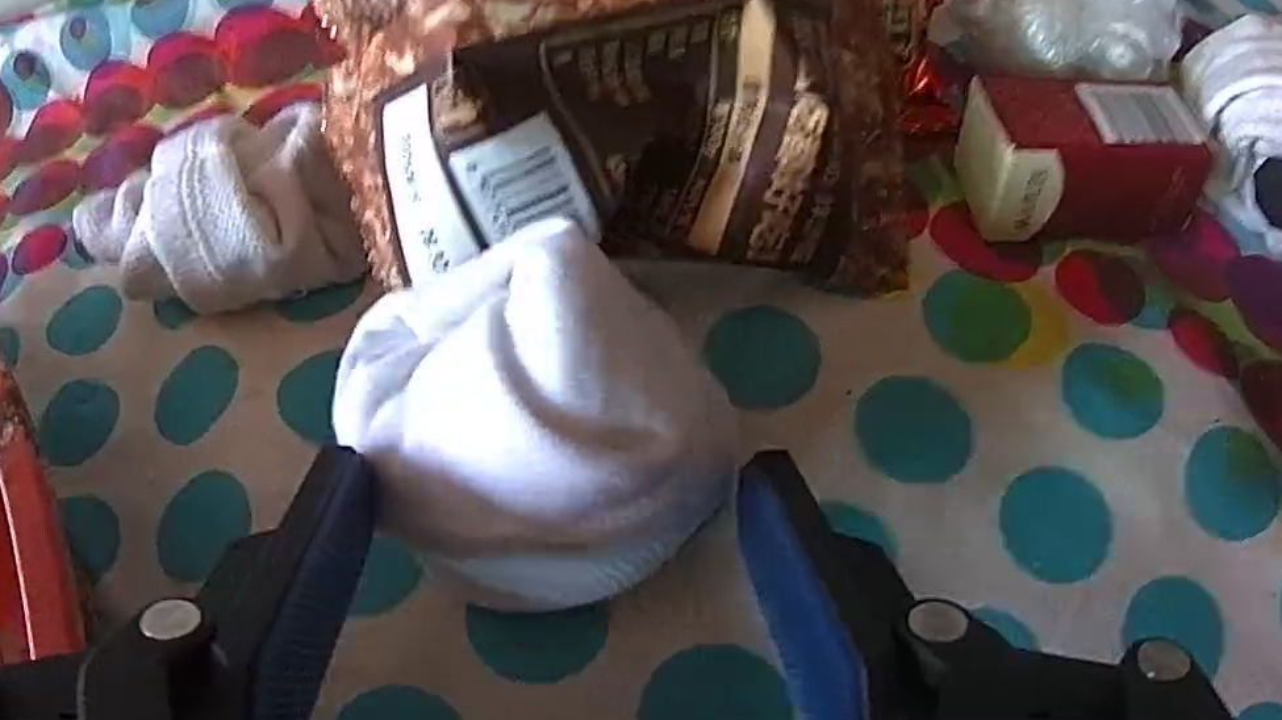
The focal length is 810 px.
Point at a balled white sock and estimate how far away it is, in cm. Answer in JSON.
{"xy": [535, 405], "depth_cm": 10.3}
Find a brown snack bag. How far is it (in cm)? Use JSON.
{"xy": [621, 76], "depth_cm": 13.6}
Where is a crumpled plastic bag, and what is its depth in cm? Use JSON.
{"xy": [1055, 11], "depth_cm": 18.6}
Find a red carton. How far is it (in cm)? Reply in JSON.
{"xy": [1081, 155], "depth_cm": 15.2}
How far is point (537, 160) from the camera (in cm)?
13.5
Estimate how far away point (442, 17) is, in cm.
12.9
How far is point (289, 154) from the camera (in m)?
0.166
